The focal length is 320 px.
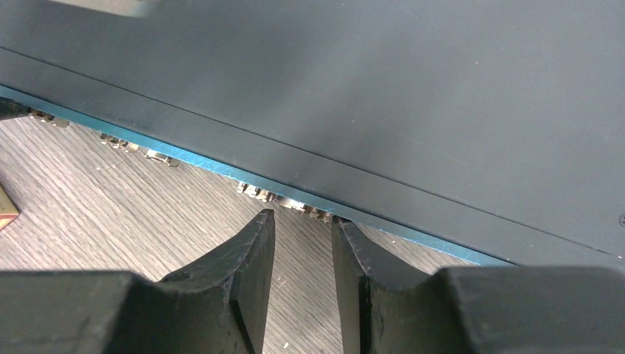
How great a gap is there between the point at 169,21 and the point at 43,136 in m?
0.111

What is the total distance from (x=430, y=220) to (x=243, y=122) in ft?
0.280

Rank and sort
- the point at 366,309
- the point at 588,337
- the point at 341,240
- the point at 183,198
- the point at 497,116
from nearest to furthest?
the point at 588,337 < the point at 366,309 < the point at 341,240 < the point at 497,116 < the point at 183,198

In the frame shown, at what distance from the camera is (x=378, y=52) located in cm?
13.1

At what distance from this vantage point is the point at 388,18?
0.132 m

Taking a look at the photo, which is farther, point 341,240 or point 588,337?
point 341,240

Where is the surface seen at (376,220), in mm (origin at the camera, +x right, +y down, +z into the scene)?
(27, 16, 127)

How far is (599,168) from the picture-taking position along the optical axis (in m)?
0.124

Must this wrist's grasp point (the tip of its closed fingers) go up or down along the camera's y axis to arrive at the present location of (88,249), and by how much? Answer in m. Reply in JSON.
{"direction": "down", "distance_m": 0.020}

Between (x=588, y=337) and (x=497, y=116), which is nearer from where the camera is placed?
(x=588, y=337)

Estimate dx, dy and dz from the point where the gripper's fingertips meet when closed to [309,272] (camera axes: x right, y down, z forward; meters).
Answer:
(0.003, 0.031, 0.020)

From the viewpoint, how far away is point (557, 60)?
127 millimetres

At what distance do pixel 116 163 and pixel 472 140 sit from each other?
0.596 feet

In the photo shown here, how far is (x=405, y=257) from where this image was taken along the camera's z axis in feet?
0.551

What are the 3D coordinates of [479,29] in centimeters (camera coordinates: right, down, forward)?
(7.0, -6.3, 13.0)

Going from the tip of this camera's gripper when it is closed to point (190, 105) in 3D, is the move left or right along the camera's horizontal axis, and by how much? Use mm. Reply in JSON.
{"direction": "left", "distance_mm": 47}

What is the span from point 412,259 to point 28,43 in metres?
0.208

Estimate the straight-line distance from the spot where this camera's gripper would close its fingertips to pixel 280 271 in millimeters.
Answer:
38

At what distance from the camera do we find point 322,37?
13.3 centimetres

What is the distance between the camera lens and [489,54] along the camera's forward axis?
12.9cm

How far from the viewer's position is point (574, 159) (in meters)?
0.125

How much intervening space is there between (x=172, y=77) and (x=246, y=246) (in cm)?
8.4

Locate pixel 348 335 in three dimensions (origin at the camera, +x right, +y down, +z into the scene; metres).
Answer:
(0.011, 0.042, 0.086)

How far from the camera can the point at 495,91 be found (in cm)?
12.8

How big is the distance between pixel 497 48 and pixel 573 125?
0.141 ft

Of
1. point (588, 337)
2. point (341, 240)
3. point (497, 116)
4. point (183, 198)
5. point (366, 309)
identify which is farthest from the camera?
point (183, 198)

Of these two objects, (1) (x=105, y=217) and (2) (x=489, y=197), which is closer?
(2) (x=489, y=197)
